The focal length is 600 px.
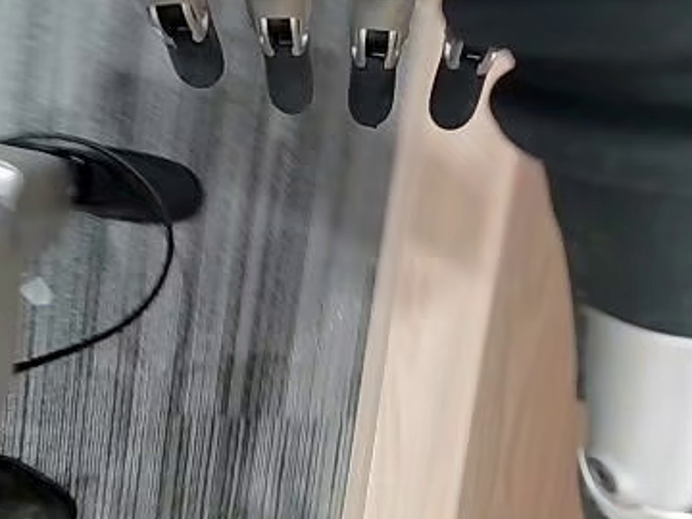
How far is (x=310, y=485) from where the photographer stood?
0.631 metres

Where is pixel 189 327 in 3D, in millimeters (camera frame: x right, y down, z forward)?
(-153, 66, 580)

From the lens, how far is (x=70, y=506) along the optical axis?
1.896 ft

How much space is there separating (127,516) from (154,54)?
446 mm

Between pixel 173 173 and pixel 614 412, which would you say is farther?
pixel 173 173

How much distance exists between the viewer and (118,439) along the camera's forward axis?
580 mm

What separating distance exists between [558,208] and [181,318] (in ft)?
1.793

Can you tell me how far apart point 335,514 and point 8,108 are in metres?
0.506

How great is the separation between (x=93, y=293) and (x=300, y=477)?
28.3cm

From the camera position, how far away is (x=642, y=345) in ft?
0.207

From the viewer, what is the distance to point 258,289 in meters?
0.590

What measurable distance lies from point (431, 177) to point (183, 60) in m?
0.390

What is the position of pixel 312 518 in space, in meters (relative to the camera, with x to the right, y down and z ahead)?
(-0.036, 0.275, 0.637)

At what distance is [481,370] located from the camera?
57.0cm

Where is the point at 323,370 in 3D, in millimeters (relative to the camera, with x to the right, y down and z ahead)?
(-23, 113, 615)

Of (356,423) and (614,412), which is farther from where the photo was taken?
(356,423)

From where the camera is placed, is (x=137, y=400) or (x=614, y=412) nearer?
(x=614, y=412)

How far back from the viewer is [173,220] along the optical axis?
0.561 m

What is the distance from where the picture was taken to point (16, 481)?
548mm

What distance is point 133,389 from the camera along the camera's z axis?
1.893 ft
